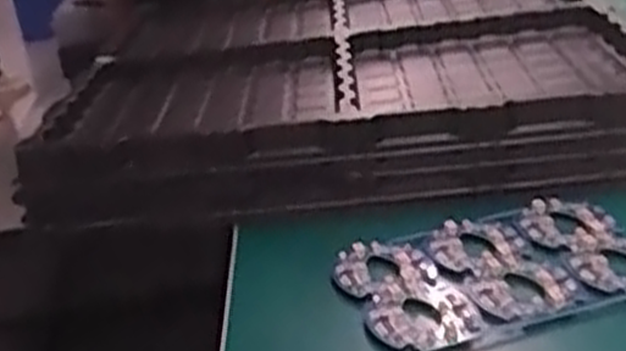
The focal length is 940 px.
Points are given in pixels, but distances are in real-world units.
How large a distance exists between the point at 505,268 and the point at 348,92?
24.3 cm

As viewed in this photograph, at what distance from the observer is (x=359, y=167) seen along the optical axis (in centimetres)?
73.5

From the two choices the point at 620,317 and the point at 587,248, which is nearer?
the point at 620,317

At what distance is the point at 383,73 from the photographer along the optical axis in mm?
936

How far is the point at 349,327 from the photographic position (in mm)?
594

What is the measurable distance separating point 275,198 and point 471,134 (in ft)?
0.523

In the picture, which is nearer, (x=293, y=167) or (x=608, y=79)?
(x=293, y=167)

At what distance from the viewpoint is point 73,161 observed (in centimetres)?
75.9

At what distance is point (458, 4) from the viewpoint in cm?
121.6

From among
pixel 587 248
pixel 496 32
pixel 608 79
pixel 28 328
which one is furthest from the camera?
pixel 28 328

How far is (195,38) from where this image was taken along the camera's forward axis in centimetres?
118.0

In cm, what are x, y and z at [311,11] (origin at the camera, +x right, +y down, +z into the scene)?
(-0.2, -21.6, 123.7)

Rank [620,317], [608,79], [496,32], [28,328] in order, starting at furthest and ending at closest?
[28,328], [496,32], [608,79], [620,317]

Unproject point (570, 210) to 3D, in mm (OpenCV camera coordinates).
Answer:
(188, 25, 703)

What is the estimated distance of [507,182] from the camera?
0.738 m

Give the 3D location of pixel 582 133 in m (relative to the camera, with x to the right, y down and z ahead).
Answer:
(0.206, -0.032, 0.732)

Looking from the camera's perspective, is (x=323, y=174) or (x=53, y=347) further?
(x=53, y=347)

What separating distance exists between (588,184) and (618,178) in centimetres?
2.2

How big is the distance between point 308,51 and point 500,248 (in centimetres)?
39.9

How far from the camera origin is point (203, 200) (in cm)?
81.7

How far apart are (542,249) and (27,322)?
2.574 feet

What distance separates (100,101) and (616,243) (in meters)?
0.554

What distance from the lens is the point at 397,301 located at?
607 millimetres
